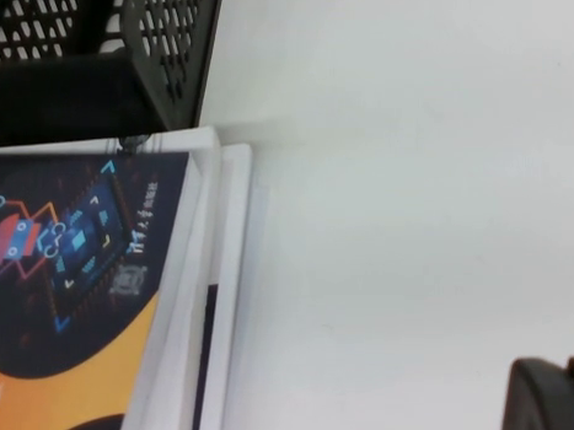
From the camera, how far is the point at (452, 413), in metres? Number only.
0.312
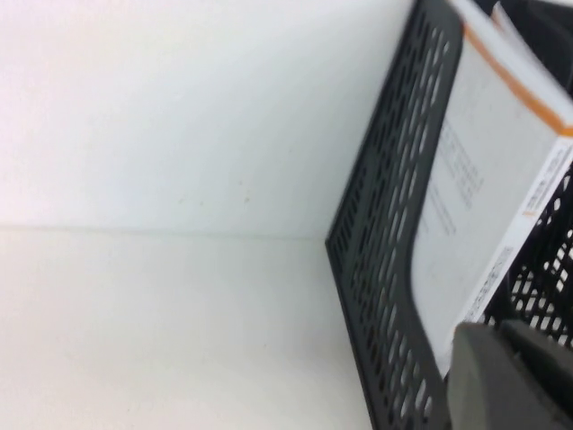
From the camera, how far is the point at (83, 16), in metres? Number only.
0.388
